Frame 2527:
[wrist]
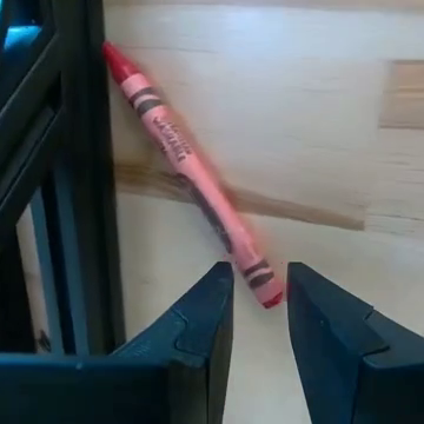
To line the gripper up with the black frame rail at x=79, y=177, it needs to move 2.2 in to the left.
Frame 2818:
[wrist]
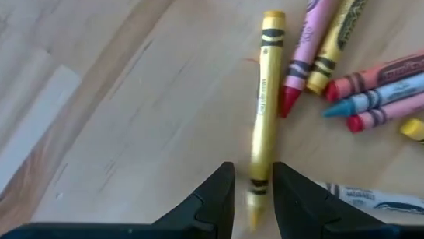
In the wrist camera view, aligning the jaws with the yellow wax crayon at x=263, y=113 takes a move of 0.1 in to the right and 1.1 in up.
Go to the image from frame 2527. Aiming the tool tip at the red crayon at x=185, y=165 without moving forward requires 0.9 in to the left and 1.2 in up.
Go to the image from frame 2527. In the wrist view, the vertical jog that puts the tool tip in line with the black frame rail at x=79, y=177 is 1.0 in up.
